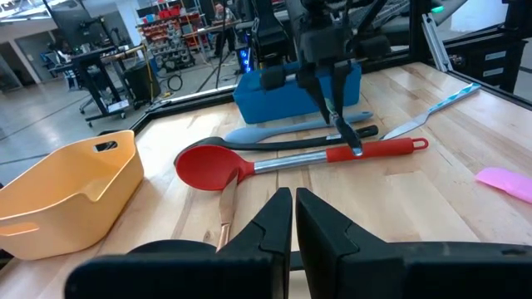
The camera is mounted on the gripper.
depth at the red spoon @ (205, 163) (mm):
382
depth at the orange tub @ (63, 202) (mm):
291
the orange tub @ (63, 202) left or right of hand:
left
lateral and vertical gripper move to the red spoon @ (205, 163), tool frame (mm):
left 100 and down 90
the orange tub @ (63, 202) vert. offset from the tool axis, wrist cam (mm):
down 96
